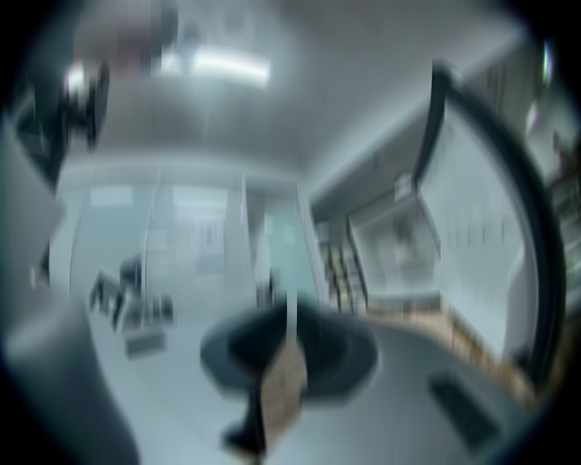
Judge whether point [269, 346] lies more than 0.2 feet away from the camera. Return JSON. {"answer": true}
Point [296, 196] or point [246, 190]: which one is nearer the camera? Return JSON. {"answer": "point [246, 190]"}
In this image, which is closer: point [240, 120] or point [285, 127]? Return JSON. {"answer": "point [240, 120]"}
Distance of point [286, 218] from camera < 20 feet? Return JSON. {"answer": true}
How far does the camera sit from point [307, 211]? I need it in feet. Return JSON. {"answer_ft": 7.3}
